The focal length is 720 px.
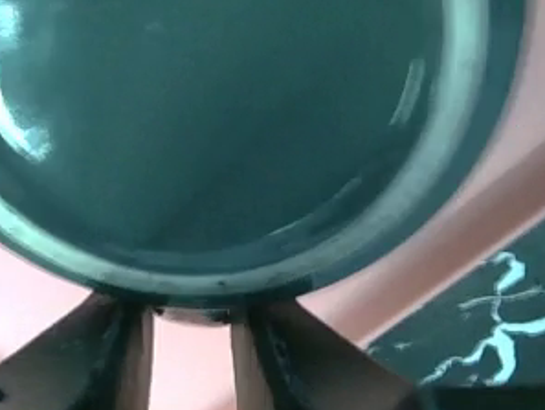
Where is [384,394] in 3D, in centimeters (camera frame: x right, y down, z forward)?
(1.1, 2.0, 7.7)

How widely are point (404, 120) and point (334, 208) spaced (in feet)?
0.046

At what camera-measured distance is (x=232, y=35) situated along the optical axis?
8.0 centimetres

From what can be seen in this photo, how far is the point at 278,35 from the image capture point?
0.080 metres

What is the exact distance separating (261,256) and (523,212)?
11.0cm

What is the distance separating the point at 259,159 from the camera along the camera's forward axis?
8.8 cm

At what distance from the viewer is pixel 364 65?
0.269 feet

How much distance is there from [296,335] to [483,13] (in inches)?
1.80

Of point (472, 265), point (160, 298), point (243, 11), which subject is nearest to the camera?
point (243, 11)

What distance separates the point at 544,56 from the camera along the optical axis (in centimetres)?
17.1

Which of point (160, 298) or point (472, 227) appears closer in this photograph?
point (160, 298)

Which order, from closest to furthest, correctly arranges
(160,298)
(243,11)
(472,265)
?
(243,11) → (160,298) → (472,265)

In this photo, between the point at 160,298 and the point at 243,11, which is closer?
the point at 243,11

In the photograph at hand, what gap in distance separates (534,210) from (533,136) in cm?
1.8

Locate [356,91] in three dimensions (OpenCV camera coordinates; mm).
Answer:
(10, -13, 84)

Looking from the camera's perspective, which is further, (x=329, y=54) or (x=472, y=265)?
(x=472, y=265)

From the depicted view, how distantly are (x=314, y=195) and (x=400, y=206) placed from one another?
0.011m

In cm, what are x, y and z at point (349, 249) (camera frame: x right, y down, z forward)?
(1.0, 0.6, 9.5)

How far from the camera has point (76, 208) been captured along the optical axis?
9.1 centimetres

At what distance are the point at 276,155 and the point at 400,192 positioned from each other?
1.6cm

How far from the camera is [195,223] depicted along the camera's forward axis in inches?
3.63

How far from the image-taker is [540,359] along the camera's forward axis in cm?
22.4

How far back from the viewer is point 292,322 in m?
0.100
